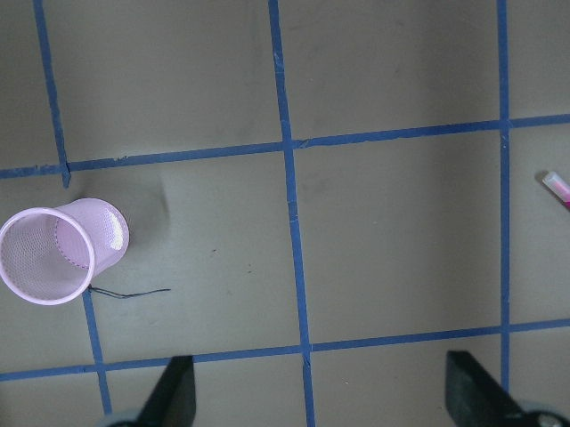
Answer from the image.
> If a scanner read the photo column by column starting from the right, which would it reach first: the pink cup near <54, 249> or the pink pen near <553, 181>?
The pink pen
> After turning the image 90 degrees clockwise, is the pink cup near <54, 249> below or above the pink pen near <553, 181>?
Above
